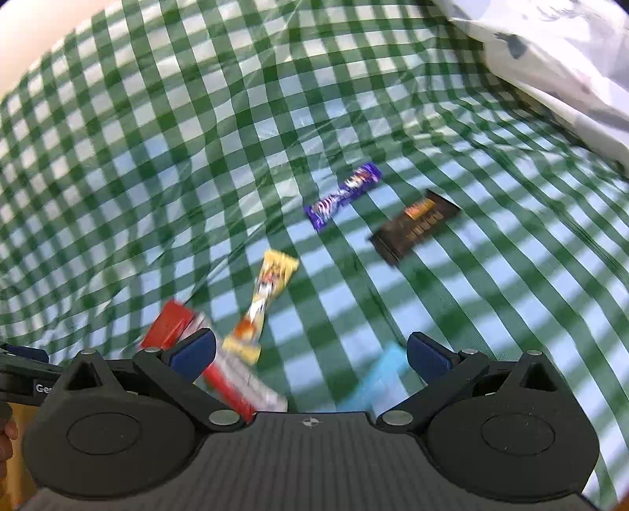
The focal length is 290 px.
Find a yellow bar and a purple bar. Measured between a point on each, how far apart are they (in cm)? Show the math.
Yellow bar: at (266, 295), depth ≈ 30.6 cm
Purple bar: at (344, 194), depth ≈ 38.6 cm
Offset across the image ≈ 15.5 cm
Depth offset = 38.6 − 30.6 = 8.0 cm
Total distance = √(offset across the image² + depth offset²) = √(15.5² + 8.0²) = 17.4 cm
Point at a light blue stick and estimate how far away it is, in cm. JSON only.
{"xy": [377, 377], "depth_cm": 24.0}
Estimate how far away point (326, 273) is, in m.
0.332
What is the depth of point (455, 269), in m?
0.285
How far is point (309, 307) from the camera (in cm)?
31.0
